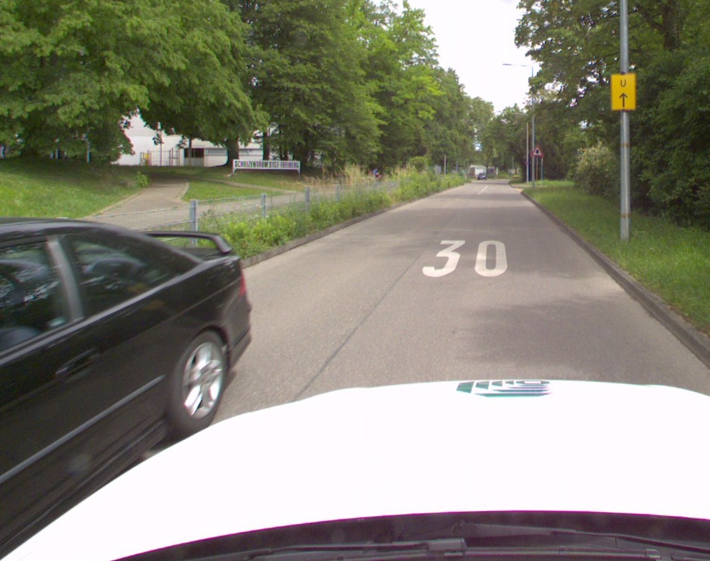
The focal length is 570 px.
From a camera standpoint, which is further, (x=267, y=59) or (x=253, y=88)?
(x=253, y=88)

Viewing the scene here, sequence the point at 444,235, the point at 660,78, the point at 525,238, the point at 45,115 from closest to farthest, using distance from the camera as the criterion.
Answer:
the point at 660,78 → the point at 525,238 → the point at 444,235 → the point at 45,115

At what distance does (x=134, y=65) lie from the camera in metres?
22.4

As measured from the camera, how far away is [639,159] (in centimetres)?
1072

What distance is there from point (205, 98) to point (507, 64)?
1844cm

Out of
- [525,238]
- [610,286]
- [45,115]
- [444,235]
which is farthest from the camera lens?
[45,115]

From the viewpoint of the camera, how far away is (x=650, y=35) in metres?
15.9

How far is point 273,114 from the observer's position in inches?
1432

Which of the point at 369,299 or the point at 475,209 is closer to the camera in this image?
the point at 369,299

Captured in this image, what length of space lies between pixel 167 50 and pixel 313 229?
50.4ft

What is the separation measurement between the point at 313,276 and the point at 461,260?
234 cm

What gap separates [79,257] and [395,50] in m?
49.7

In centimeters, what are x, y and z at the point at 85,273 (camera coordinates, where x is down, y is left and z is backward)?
(-8, 137, -353)

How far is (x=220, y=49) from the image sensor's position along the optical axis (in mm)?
28251

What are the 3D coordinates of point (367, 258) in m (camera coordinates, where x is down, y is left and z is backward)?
(-0.36, -0.25, -9.85)

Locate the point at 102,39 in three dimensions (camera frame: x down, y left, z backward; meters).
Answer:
(-8.43, 8.65, -21.50)

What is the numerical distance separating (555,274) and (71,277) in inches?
233

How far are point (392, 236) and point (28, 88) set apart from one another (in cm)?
1865

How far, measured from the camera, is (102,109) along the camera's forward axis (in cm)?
2181

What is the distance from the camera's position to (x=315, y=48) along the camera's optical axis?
34.9 meters

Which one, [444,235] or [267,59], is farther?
[267,59]

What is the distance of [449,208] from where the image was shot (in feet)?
71.2

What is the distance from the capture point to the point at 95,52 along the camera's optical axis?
23.4m
